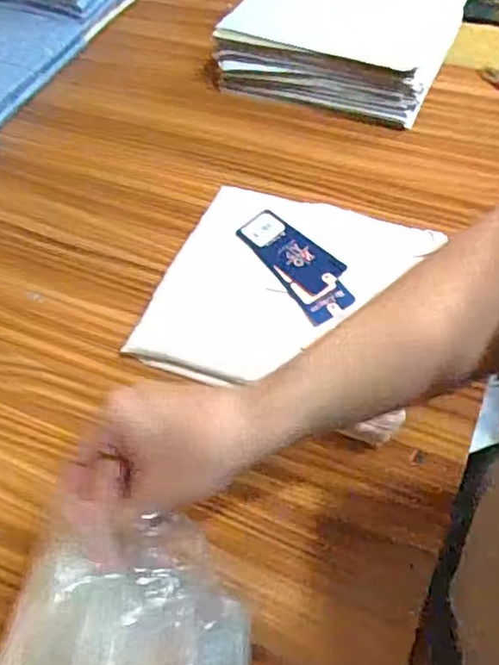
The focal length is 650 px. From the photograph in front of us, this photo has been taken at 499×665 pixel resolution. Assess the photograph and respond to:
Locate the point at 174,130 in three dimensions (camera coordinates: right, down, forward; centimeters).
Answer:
(-9.3, -25.2, 79.0)

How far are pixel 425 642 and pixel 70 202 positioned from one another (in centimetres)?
56.1

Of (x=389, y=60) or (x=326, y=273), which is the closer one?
(x=326, y=273)

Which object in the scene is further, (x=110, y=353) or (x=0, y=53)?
(x=0, y=53)

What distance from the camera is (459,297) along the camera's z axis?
37.8 cm

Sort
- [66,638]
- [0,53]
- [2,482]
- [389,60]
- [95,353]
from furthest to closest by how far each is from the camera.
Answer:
[389,60]
[0,53]
[95,353]
[2,482]
[66,638]

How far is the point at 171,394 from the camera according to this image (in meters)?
0.40

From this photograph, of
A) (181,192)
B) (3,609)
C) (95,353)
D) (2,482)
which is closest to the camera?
(3,609)

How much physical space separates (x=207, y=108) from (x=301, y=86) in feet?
0.41

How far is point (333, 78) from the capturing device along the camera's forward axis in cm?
72.2

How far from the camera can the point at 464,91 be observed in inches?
29.69

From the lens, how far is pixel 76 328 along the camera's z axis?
64.8 centimetres

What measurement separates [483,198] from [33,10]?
0.66 metres

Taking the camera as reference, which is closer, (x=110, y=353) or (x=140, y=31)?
(x=110, y=353)

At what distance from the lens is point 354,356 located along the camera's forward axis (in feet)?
1.25

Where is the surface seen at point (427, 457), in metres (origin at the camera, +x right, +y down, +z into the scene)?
(0.145, 0.101, 0.532)

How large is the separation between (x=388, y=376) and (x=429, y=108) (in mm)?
485

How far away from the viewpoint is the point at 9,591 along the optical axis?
525mm

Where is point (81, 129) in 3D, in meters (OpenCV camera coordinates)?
(-0.210, -0.256, 0.805)

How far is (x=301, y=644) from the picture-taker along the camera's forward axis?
0.48m

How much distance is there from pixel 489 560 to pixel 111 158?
60.7cm

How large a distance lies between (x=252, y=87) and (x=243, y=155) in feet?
0.32

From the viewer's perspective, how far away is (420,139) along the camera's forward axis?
721 millimetres
